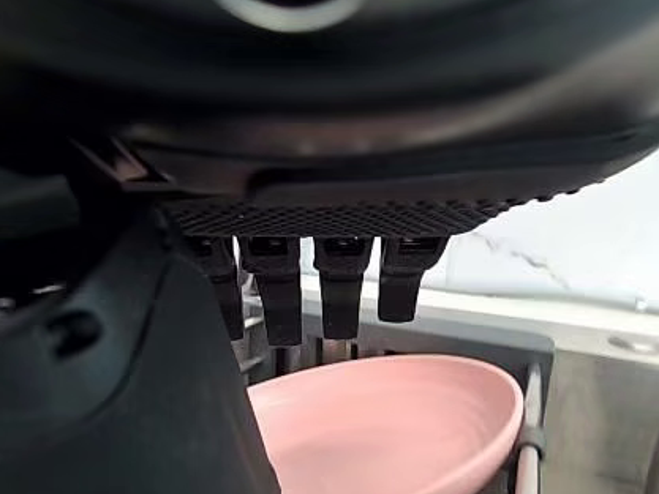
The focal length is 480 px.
> In this image, which is closer: pixel [465, 368] or pixel [209, 346]?
pixel [209, 346]
> Which is nearest the camera out of pixel [536, 452] and pixel [610, 11]?
pixel [610, 11]
> Does pixel [403, 376] appear closer to the camera than pixel [459, 299] in this picture? Return a boolean.
true
